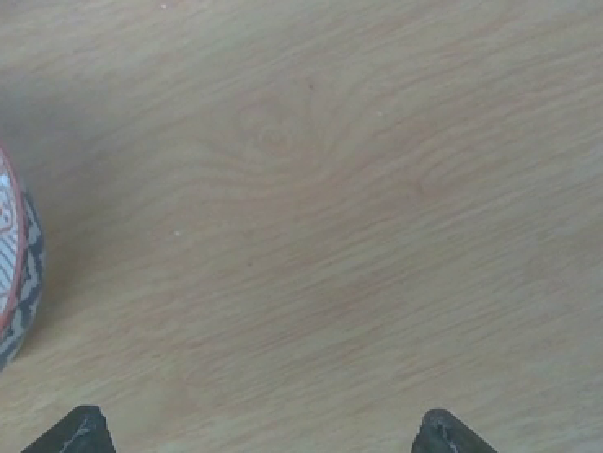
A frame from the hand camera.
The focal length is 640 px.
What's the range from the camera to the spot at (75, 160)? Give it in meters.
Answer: 0.253 metres
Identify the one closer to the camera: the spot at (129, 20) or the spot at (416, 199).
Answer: the spot at (416, 199)
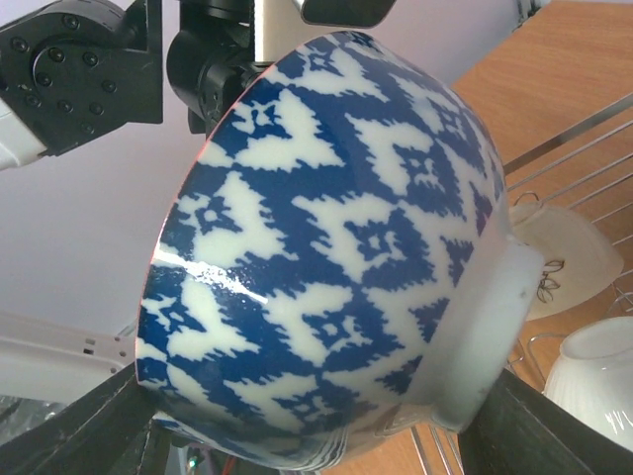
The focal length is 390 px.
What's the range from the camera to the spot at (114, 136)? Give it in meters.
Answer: 0.544 metres
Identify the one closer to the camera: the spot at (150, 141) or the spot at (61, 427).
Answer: the spot at (61, 427)
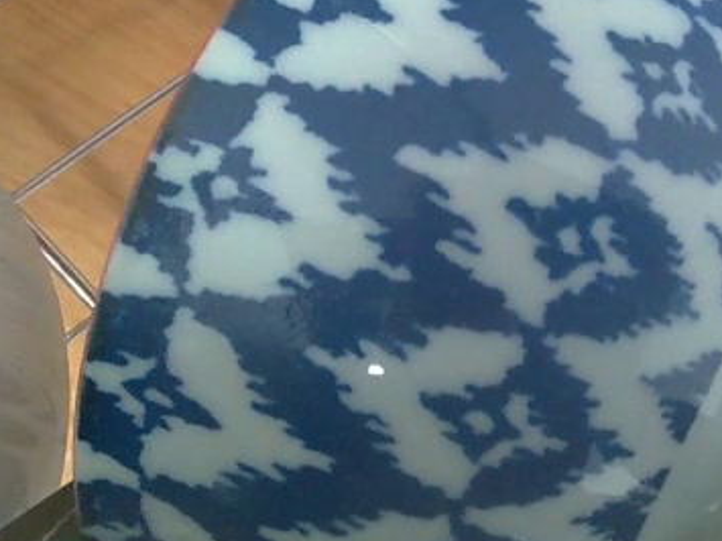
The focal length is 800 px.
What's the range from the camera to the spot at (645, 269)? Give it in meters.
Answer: 0.060 metres
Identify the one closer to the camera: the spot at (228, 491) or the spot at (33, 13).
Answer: the spot at (228, 491)
